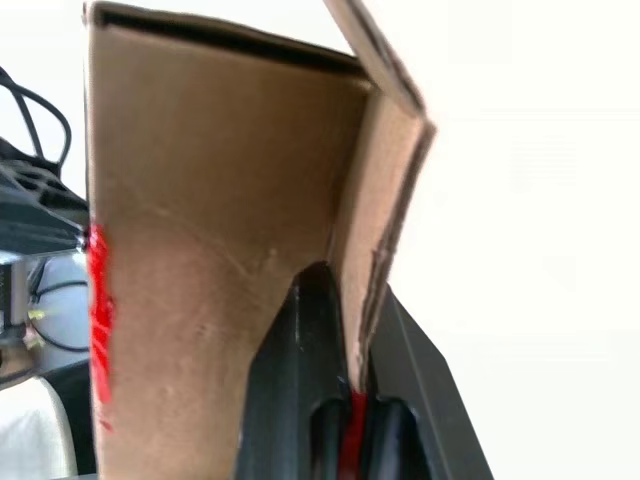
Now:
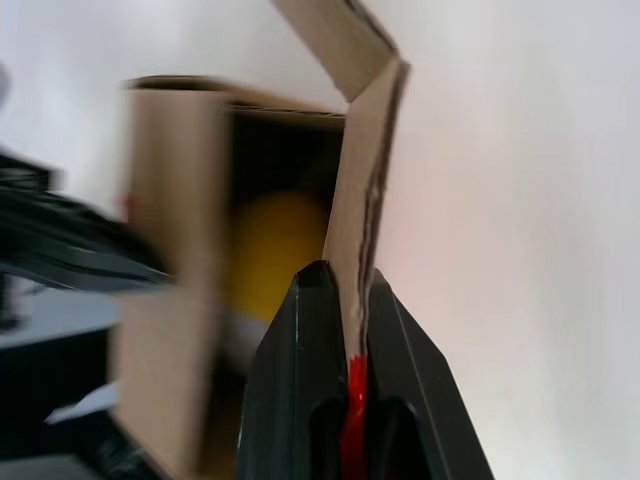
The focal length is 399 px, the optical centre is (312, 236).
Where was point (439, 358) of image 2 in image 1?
on the gripper
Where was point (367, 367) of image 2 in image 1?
on the gripper
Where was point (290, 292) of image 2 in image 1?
on the gripper
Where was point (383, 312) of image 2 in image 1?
on the gripper
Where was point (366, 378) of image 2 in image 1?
on the gripper
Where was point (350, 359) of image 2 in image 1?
on the gripper
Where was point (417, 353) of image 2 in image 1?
on the gripper
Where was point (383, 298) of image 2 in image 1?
on the gripper
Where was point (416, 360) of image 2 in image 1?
on the gripper
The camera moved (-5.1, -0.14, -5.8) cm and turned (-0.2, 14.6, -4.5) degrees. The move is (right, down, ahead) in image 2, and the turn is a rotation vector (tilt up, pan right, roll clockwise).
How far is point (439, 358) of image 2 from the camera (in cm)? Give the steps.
Match in image 1: it moves with the camera, so can't triangulate
Depth ≈ 6.6 cm
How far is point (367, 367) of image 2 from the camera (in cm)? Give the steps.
Match in image 1: it moves with the camera, so can't triangulate
Depth ≈ 6.2 cm
